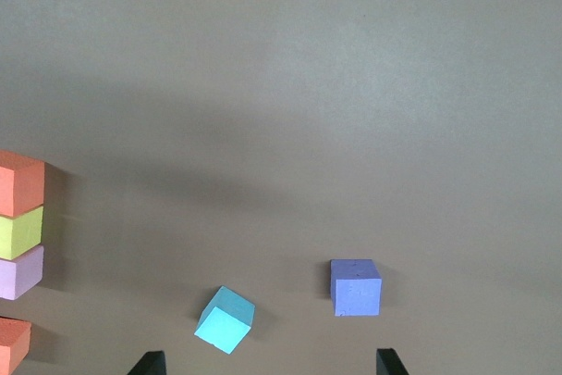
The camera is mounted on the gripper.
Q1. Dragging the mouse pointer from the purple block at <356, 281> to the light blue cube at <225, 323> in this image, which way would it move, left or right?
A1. left

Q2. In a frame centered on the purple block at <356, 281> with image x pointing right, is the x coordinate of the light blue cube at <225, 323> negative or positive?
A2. negative

